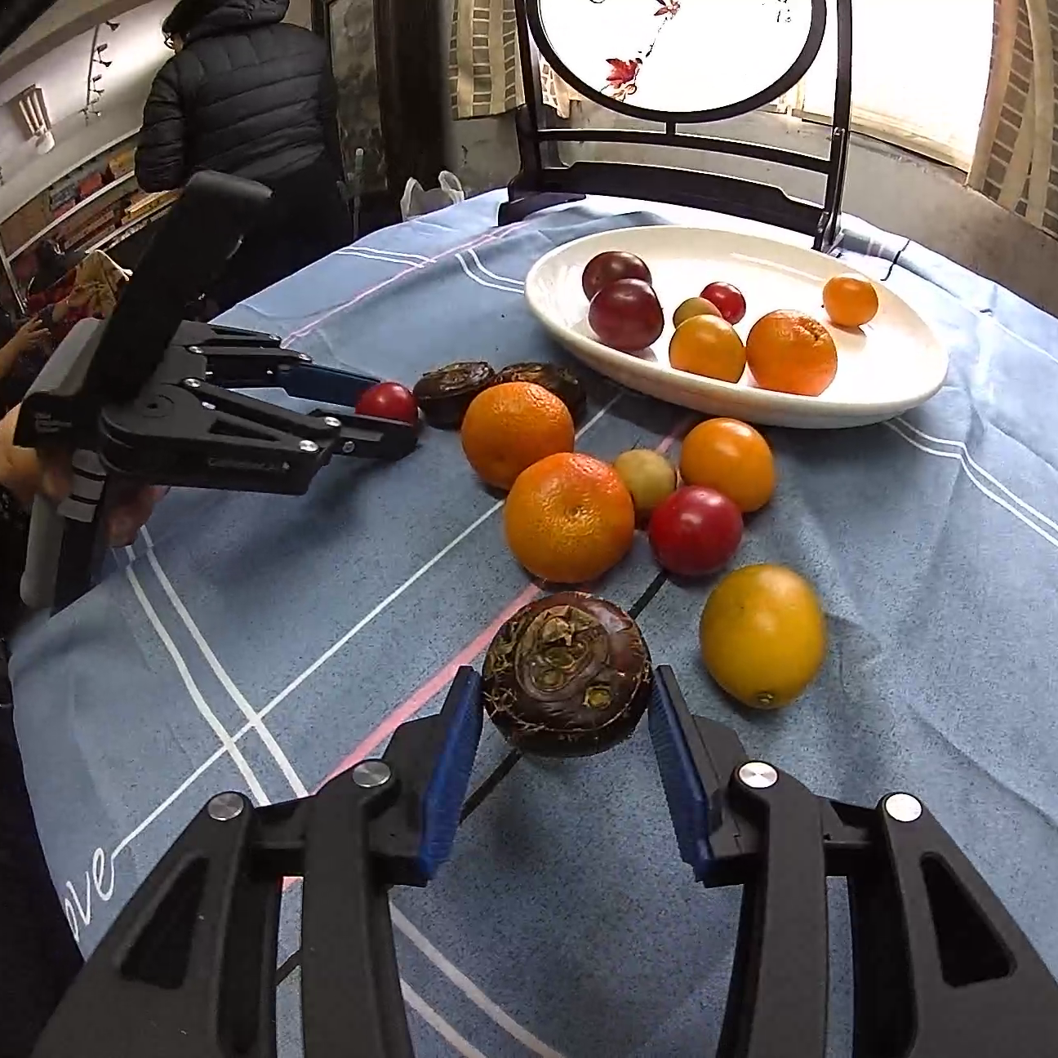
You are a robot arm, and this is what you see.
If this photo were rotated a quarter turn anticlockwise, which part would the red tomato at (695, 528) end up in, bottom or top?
top
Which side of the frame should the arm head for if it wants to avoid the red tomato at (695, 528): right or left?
left
